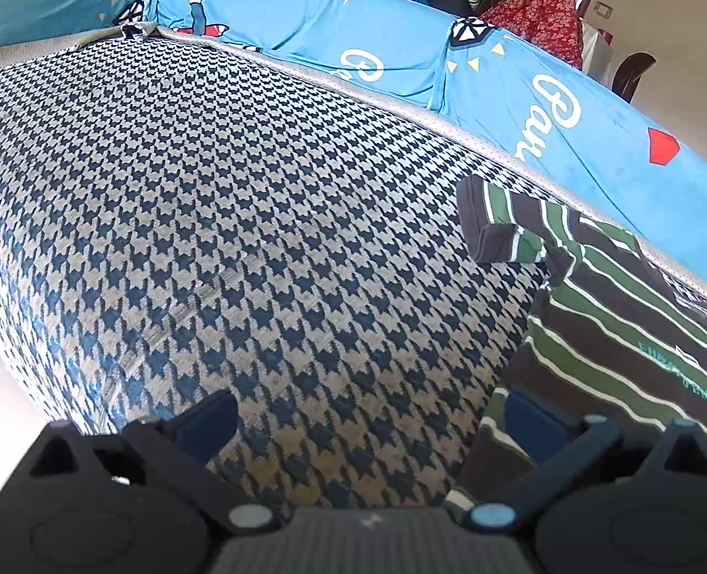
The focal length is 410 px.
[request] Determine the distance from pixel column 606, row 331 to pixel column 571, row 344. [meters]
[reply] Roughly 0.060 meters in a straight line.
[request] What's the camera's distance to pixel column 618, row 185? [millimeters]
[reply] It's 485 millimeters away.
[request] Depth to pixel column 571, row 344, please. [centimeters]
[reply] That's 29.6 centimeters.
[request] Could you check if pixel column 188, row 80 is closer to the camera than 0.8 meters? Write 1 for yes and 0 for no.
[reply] 1
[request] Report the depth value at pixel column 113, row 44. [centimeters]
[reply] Pixel column 113, row 44 sits about 57.2 centimeters away.
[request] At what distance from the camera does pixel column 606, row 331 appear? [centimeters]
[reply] That's 32.1 centimeters.
